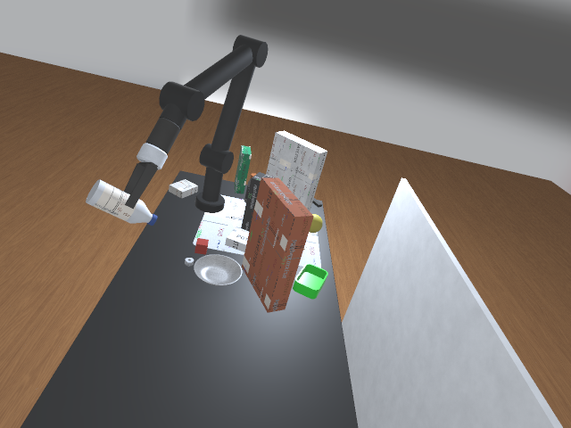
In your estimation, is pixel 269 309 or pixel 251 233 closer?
pixel 269 309

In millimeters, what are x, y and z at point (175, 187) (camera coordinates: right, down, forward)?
(-410, -98, 1459)

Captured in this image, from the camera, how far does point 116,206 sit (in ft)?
3.126

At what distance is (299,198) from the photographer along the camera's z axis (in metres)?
1.484

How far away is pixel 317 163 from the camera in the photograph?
1.397m

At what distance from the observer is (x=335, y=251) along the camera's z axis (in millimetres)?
2936

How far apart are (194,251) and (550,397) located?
7.147 feet

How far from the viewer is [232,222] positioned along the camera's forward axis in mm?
1395

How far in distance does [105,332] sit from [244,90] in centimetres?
83.6

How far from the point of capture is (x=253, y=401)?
2.674 ft

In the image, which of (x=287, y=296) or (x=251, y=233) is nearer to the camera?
(x=287, y=296)

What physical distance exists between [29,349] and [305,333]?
1.374 meters

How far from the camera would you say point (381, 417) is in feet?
4.588

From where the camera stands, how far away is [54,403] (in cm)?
72.0

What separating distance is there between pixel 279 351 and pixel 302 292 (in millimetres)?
231

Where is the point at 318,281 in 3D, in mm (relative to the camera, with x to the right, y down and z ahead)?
(101, 208, 1212)

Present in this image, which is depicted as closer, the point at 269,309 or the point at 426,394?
the point at 269,309
